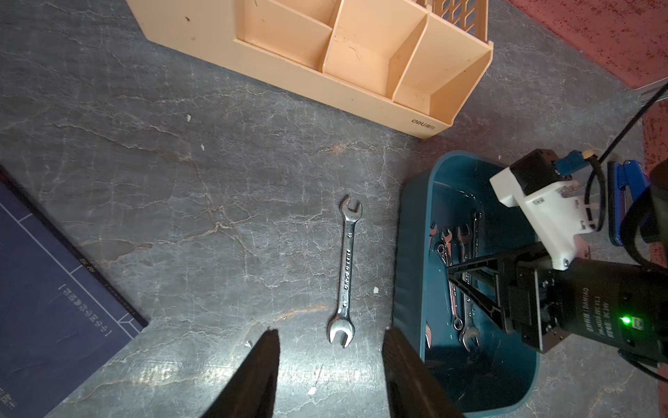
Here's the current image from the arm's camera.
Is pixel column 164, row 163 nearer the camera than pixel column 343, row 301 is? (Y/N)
Y.

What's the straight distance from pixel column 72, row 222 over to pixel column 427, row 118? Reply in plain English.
Roughly 34.6 cm.

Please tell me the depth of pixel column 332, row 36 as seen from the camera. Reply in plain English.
Approximately 21.3 cm.

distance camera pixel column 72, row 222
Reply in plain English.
That's 18.9 cm.

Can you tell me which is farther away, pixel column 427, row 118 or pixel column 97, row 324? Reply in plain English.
Pixel column 427, row 118 is further.

